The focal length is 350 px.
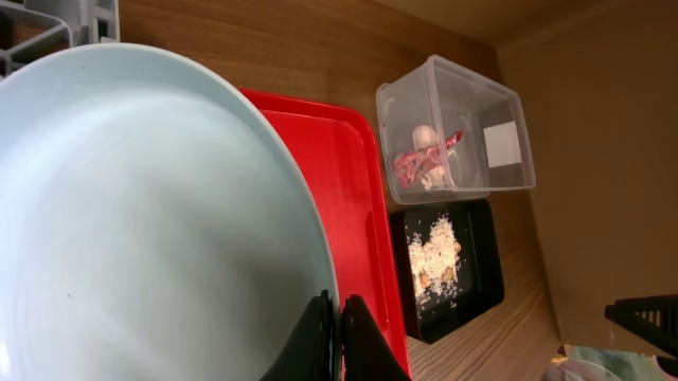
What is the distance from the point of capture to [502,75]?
0.882 metres

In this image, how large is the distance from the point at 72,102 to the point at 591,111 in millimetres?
929

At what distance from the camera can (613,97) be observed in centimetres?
72.6

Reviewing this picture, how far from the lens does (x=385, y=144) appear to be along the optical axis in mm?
499

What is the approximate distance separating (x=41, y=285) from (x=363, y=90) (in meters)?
0.440

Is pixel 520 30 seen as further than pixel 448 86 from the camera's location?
Yes

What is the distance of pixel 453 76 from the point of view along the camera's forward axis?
501mm

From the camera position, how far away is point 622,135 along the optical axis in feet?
2.380

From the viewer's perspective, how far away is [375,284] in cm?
45.0

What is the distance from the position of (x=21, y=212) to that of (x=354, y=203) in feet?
1.148

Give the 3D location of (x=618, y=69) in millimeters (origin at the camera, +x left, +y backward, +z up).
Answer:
(-585, -714, 258)

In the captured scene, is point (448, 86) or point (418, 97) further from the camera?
point (448, 86)

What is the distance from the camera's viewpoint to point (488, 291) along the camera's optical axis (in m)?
0.627

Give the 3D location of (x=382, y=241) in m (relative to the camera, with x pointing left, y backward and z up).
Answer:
(-0.058, -0.459, -0.067)

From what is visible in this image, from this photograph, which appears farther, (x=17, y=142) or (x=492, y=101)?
(x=492, y=101)

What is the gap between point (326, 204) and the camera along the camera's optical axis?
0.416 metres

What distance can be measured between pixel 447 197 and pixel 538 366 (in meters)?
0.510
